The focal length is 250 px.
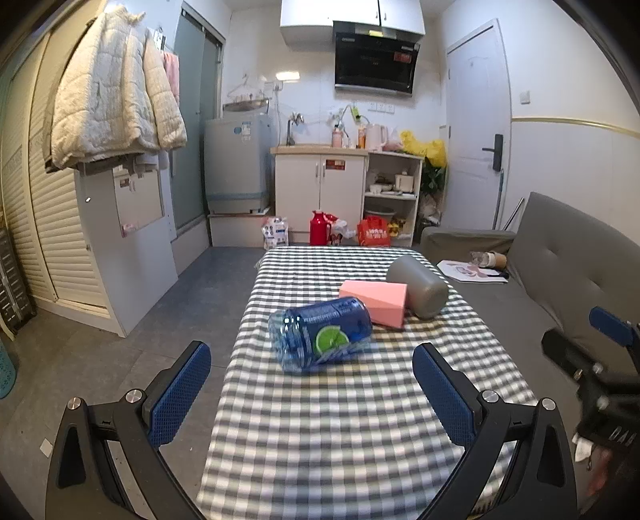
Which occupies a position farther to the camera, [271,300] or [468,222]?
[468,222]

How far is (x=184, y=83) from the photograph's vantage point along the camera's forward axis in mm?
1198

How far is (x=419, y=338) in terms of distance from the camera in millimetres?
327

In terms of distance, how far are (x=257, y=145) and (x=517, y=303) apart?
6.154 feet

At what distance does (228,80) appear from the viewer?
175.7cm

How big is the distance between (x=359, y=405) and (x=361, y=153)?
1862 millimetres

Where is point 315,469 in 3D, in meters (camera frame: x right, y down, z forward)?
(0.004, 0.174, 0.168)

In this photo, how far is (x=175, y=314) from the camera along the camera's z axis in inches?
46.11

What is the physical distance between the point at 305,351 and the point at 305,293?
0.625ft

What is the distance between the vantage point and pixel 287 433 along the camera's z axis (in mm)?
202

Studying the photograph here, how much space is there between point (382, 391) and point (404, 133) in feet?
7.57

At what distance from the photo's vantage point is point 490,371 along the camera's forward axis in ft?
0.82

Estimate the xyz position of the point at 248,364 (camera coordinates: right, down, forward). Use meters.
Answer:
(-0.077, 0.111, 0.282)

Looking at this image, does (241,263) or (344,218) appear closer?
(241,263)

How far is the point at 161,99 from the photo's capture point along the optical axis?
0.71m

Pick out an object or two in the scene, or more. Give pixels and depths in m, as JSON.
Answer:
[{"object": "grey cup", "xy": [418, 286], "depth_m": 0.352}, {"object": "pink faceted cup", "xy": [376, 301], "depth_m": 0.327}, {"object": "lime label", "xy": [322, 340], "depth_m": 0.257}, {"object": "checked table", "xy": [352, 419], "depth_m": 0.218}]

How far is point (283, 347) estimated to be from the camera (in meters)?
0.25

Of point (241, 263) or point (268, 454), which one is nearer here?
point (268, 454)
